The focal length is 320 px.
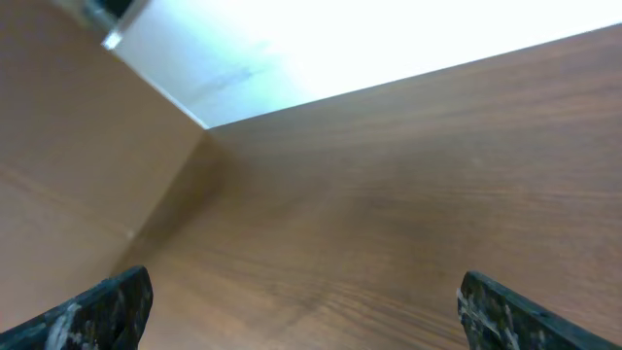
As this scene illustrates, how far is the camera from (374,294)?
0.365 m

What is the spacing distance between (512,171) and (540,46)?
0.208 metres

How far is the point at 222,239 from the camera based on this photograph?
632 millimetres

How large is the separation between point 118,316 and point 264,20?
612mm

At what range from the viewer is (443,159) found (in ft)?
1.364

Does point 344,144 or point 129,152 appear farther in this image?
point 129,152

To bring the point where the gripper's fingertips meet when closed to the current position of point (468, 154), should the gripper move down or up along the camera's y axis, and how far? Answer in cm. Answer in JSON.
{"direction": "up", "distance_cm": 5.9}

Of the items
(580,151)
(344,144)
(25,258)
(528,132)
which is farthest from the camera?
(25,258)

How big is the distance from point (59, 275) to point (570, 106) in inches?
43.07

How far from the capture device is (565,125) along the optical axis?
341 millimetres

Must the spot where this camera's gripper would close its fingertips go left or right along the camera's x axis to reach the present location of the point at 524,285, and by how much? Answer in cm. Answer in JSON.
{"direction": "right", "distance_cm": 19.4}

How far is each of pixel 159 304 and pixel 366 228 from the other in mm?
470

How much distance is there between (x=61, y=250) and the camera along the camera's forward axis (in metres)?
0.811

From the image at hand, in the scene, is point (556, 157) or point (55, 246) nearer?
point (556, 157)

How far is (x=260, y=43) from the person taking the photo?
2.133ft

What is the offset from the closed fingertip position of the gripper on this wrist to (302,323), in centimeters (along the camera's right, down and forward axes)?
(-0.7, 15.6, 30.6)

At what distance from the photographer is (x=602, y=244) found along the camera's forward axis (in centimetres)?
26.4

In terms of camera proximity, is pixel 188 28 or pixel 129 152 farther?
pixel 129 152

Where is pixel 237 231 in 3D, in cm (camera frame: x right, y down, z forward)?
(-13.8, 11.3, 61.4)

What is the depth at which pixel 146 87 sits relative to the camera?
97.8 centimetres

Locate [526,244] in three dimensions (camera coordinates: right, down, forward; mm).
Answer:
(208, 68, 298)

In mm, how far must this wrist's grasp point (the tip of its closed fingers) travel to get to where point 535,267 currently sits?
283

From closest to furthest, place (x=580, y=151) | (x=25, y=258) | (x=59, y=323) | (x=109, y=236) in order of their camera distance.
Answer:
(x=59, y=323) < (x=580, y=151) < (x=25, y=258) < (x=109, y=236)

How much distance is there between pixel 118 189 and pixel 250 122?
430 millimetres

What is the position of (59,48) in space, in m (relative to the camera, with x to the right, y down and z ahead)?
(-0.659, -0.332, 0.827)

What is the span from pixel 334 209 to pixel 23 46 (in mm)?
883

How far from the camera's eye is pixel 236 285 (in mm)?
522
